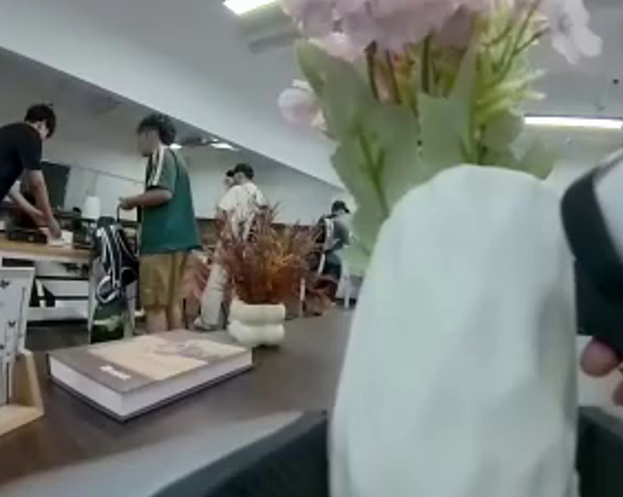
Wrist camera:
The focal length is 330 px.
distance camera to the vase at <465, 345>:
0.06 m
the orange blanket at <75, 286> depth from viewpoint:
no orange blanket in view
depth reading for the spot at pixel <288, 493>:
0.07 m
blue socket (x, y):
no blue socket visible
